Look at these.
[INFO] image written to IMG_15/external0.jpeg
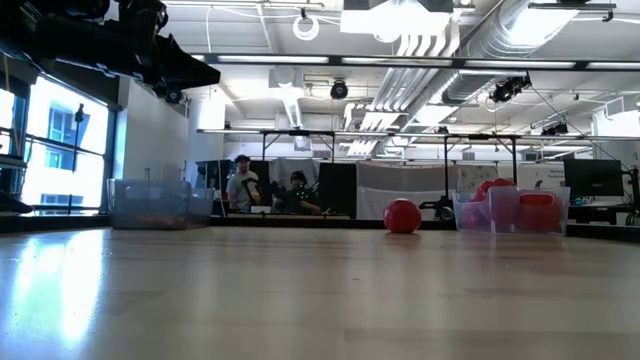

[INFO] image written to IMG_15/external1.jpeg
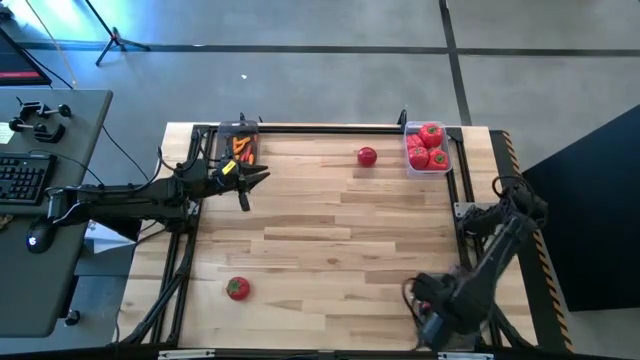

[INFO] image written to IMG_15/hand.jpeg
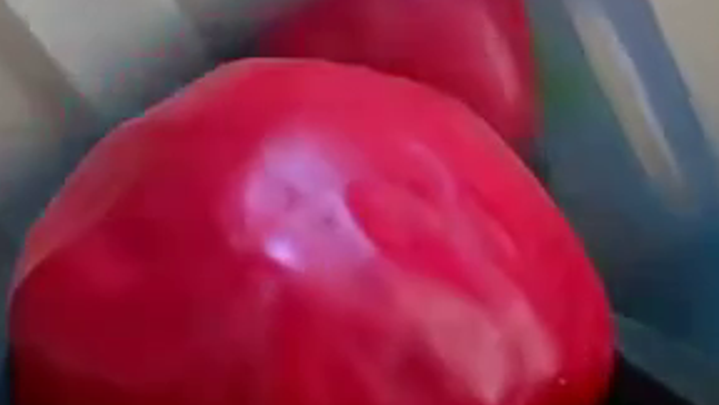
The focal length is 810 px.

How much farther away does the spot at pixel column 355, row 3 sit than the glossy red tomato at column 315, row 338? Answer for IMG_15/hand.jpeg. It's 0.101m deeper.
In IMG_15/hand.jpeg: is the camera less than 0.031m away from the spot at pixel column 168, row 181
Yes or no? no
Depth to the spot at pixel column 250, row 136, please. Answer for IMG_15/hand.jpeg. Approximately 0.074m.
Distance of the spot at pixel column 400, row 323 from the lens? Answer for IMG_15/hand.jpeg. Depth: 0.070m.
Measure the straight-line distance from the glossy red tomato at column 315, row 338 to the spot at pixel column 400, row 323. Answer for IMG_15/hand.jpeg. Straight line: 0.007m.
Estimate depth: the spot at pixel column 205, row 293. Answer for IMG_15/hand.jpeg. Looks like 0.069m.
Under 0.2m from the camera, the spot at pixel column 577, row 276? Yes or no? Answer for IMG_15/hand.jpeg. yes
